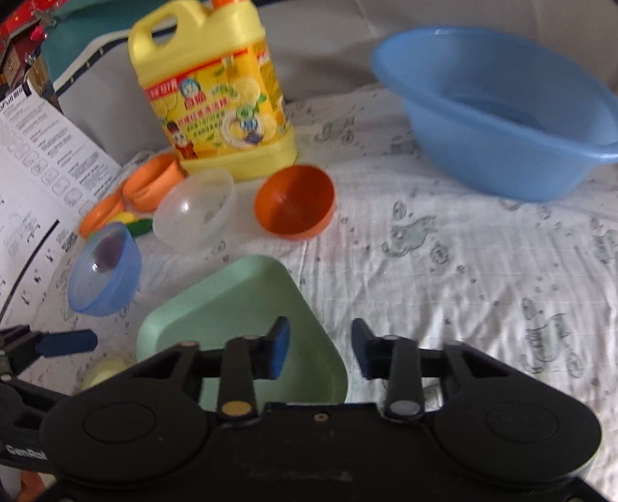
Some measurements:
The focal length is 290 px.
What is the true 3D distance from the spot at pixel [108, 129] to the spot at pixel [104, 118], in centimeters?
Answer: 2.8 centimeters
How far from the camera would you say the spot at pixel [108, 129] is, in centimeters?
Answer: 46.7 centimeters
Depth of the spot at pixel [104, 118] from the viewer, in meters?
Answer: 0.448 meters
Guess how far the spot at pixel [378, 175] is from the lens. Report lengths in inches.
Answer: 10.3 inches
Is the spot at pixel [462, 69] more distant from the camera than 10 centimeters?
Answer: Yes
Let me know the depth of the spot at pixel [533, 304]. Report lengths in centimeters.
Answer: 15.6 centimeters
